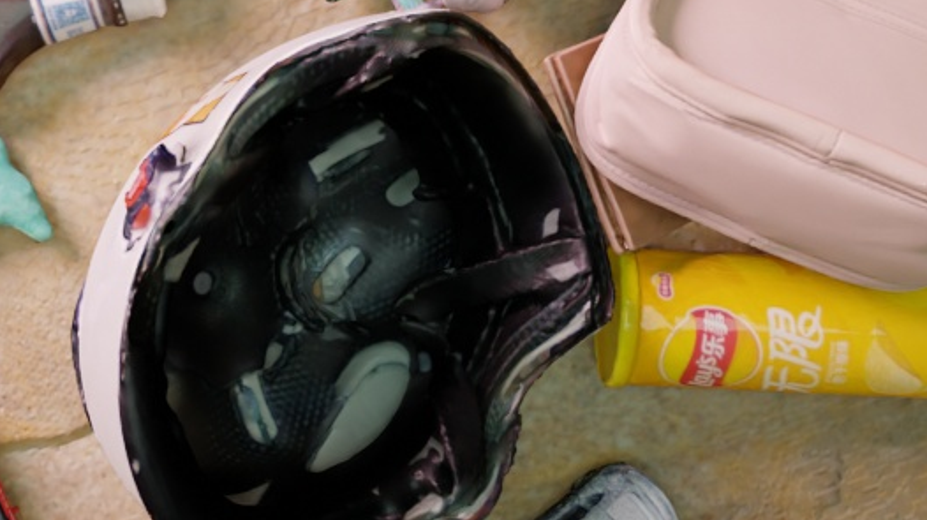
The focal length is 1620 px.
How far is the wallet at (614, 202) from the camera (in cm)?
78.1
